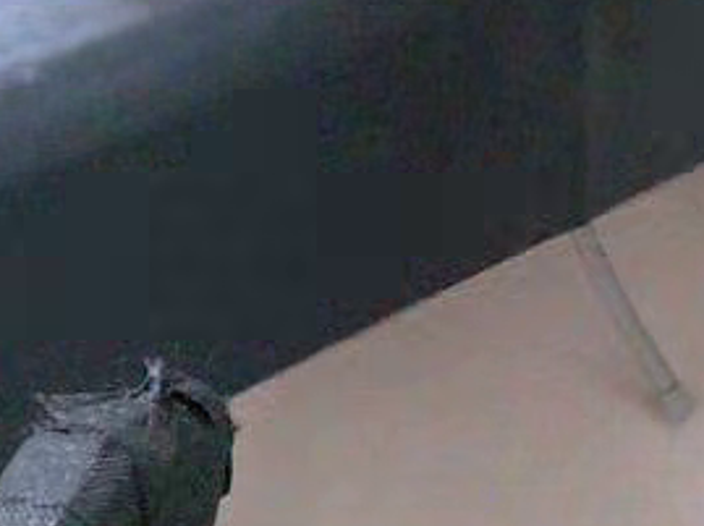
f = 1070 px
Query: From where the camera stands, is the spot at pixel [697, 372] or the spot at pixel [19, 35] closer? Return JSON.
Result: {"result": "spot at pixel [19, 35]"}
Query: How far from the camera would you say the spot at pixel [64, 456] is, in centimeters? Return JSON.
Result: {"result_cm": 8.1}
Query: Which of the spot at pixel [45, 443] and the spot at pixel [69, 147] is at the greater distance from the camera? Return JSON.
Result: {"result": "spot at pixel [69, 147]"}
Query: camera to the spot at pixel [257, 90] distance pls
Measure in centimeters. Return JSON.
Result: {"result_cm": 20.9}
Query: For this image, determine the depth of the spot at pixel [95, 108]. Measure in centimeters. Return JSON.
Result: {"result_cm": 20.0}
